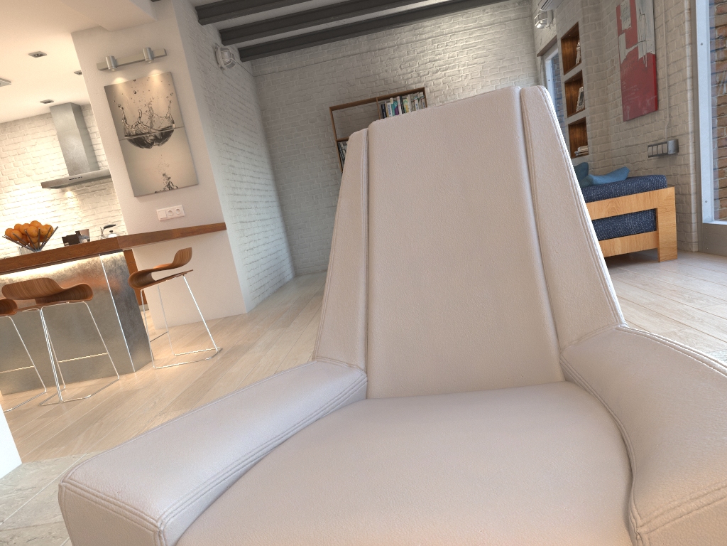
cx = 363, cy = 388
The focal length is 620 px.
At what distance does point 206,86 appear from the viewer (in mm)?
6237

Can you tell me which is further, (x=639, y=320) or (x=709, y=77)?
(x=709, y=77)

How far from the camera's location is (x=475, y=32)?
27.8 ft

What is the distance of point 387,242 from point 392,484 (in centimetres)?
67

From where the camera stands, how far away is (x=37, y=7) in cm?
500

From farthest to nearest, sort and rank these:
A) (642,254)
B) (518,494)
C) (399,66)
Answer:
(399,66)
(642,254)
(518,494)

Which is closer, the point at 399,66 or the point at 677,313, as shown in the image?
the point at 677,313

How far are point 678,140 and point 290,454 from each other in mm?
4929

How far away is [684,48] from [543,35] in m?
4.11

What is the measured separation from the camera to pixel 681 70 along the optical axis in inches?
179

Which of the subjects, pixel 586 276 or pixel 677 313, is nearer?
pixel 586 276

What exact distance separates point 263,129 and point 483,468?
901 centimetres

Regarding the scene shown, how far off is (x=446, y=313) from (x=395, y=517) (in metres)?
0.64

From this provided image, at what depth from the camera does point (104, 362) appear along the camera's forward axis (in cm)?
439

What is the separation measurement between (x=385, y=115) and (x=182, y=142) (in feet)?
11.9

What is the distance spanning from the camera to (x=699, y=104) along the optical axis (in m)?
4.46

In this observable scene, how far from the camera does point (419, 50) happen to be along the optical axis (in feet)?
28.1

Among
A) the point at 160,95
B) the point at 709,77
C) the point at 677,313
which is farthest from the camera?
the point at 160,95

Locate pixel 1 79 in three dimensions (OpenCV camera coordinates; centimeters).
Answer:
(-387, -329, 661)

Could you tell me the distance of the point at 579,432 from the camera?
0.94m

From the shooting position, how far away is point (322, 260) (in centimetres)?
947

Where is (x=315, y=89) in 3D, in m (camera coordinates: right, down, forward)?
(-0.68, -4.24, 8.78)

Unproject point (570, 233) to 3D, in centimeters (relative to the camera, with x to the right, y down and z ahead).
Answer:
(41, -31, 122)
